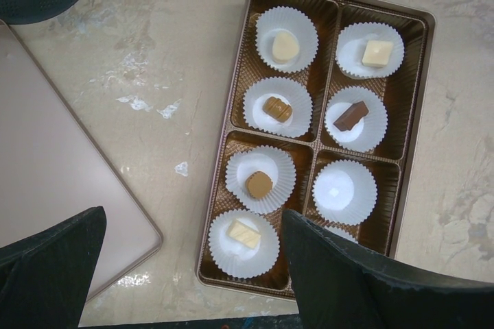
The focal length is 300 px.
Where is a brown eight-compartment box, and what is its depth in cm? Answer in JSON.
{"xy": [313, 150], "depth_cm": 30.5}
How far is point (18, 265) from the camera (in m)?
0.079
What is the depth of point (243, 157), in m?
0.325
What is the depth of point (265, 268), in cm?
31.9
